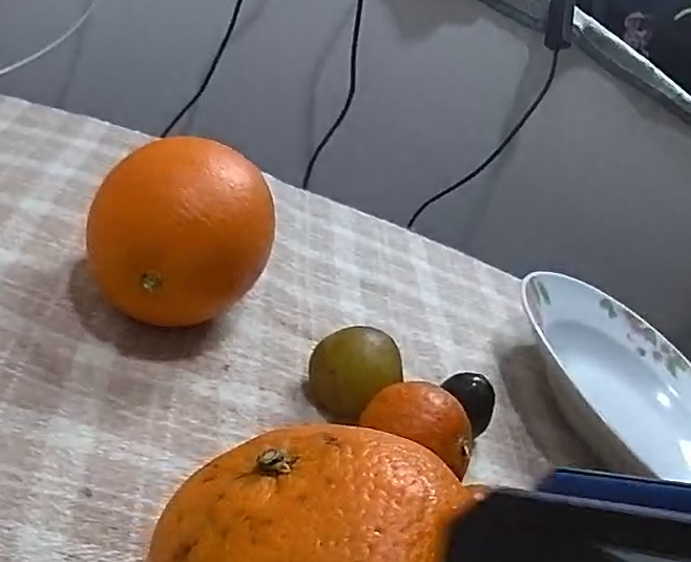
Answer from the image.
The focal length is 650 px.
I'd like to know the distance between the surface at (40, 360) and the surface at (503, 162). Answer in centimetres. No need to be exact. Format: JSON
Answer: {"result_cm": 49}
How far is the surface at (653, 99) from where the picture was taken, in centimetres? No need to be exact. Format: JSON
Answer: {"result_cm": 56}
what is distance between the surface at (585, 92) and the surface at (653, 99)
Answer in centimetres. No need to be exact. Format: JSON
Answer: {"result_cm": 7}
Depth estimate for the surface at (379, 300), please. Answer in centimetres. No need to be exact. Format: JSON
Answer: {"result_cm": 31}
For this image, determine the depth of the surface at (687, 140). Answer in centimetres. No need to be exact. Format: JSON
Answer: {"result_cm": 58}
Which one is closer up, the surface at (503, 162) or the surface at (40, 360)? Format: JSON
Answer: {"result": "surface at (40, 360)"}
How far would I have to move to get from the surface at (687, 140) to the surface at (603, 198) in a straight line, in centimetres? No need to be exact. Format: JSON
Answer: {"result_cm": 11}
